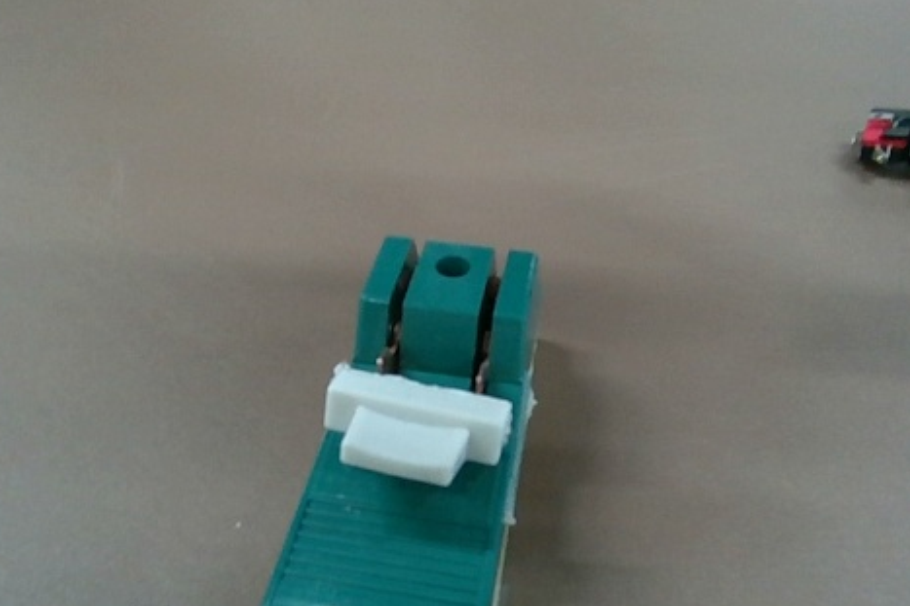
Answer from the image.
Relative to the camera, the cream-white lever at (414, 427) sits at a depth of 0.152 m.
